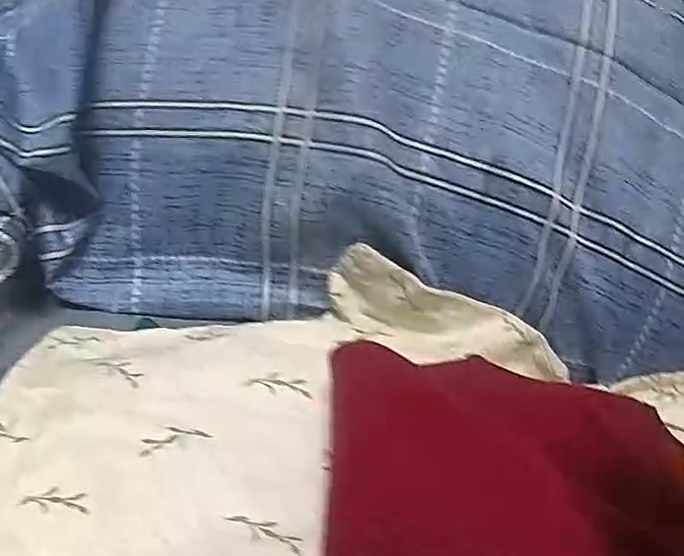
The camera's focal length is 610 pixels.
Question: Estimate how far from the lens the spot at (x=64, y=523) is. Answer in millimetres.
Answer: approximately 170 millimetres

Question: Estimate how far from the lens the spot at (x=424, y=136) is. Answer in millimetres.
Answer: approximately 306 millimetres

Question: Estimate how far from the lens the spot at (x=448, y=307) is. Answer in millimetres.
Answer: approximately 314 millimetres

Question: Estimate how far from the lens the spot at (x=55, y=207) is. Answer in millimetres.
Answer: approximately 298 millimetres

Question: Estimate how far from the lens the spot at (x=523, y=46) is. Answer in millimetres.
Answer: approximately 304 millimetres

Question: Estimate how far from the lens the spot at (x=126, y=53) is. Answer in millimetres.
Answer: approximately 302 millimetres

